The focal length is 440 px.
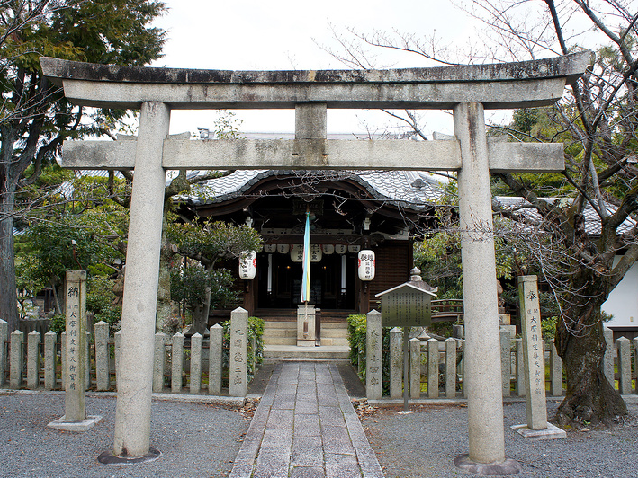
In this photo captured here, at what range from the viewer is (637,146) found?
8.17 meters

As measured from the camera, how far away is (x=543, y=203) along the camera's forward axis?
19.6 ft

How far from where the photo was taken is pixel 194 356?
7.01 meters

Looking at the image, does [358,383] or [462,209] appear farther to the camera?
[358,383]

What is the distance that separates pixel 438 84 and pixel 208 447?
4.61 meters

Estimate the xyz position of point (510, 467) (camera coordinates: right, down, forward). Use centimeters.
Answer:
(182, 218, 427)

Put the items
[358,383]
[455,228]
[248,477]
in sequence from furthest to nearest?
1. [358,383]
2. [455,228]
3. [248,477]

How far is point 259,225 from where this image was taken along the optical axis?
531 inches

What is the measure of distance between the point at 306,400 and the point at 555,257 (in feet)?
13.6

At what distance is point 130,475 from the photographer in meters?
4.01

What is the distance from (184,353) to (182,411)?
163cm

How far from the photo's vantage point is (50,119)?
33.4 feet

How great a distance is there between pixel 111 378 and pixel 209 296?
3671mm

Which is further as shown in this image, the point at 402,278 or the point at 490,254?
the point at 402,278

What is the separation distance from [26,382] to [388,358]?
5.99 metres

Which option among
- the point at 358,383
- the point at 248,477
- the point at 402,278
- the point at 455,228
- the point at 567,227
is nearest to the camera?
the point at 248,477

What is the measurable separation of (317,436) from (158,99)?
13.8ft

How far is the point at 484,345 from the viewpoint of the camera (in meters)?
4.34

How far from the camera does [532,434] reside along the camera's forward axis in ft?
17.3

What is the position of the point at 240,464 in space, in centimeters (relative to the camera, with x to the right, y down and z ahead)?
(-76, 220, 432)

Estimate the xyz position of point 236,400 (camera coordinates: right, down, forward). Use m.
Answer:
(-1.26, 2.47, 6.75)

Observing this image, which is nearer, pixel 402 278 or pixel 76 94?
pixel 76 94

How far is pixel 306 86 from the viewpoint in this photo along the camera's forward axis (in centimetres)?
465
